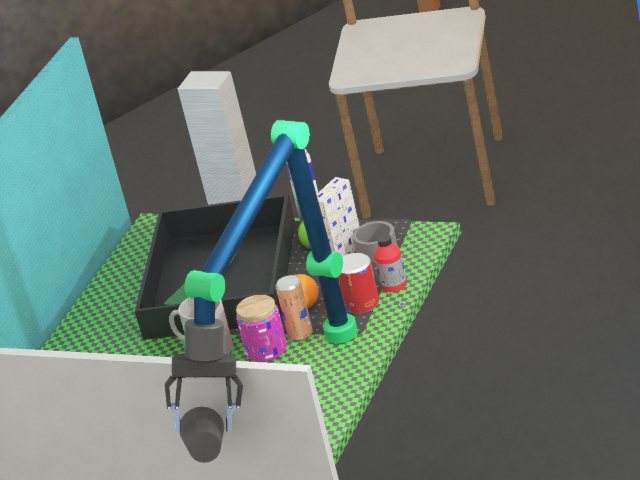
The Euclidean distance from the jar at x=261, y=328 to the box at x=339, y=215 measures 0.39 m.
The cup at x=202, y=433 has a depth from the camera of 4.36 m.
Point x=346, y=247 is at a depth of 5.07 m.
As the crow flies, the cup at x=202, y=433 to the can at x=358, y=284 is 0.64 m.
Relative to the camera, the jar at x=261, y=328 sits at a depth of 4.77 m.
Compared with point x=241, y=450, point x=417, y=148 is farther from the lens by 2.81 m.
